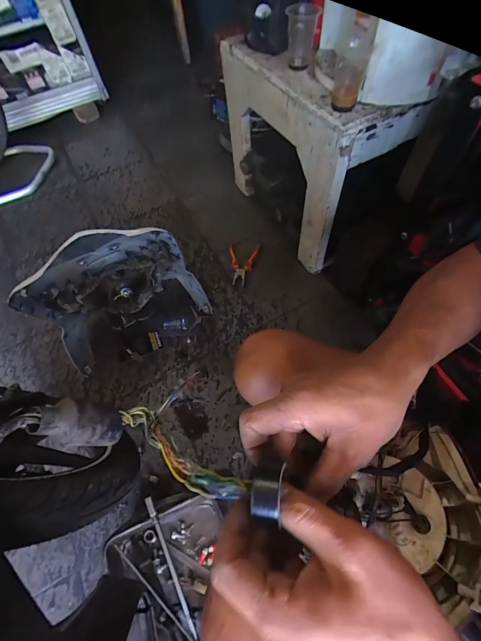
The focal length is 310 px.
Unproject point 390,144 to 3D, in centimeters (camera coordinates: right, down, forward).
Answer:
(30.6, -36.1, 63.8)

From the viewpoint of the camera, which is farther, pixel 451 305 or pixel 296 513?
pixel 451 305

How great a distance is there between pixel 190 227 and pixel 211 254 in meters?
0.141

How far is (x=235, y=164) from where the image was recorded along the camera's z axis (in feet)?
3.441

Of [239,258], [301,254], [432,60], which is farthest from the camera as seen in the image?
[239,258]

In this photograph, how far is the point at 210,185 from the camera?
1071 mm

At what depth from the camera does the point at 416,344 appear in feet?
0.825

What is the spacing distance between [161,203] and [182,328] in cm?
54.7

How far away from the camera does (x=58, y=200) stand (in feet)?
3.896

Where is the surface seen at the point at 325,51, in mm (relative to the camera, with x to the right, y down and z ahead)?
(185, -587, 680)

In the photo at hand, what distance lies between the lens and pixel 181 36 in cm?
151.8

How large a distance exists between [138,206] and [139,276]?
0.398m

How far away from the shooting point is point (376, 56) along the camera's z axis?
0.528m

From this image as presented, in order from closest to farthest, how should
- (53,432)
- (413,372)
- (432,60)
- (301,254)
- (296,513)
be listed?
1. (296,513)
2. (413,372)
3. (53,432)
4. (432,60)
5. (301,254)

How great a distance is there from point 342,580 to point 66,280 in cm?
74.9

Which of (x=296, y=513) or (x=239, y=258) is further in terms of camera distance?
(x=239, y=258)

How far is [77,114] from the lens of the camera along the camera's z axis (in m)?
1.374

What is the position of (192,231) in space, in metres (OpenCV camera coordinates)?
(-0.157, -0.293, 1.027)

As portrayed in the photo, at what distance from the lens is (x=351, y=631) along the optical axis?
14.9 cm

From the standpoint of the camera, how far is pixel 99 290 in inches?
31.79

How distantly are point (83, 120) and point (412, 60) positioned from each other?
1.377m

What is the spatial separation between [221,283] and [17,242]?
0.738 m

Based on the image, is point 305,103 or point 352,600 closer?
point 352,600
